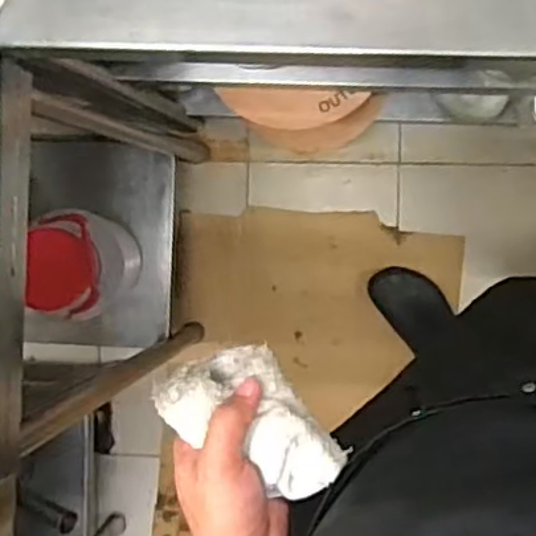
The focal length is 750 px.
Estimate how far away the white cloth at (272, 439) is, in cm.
50.3
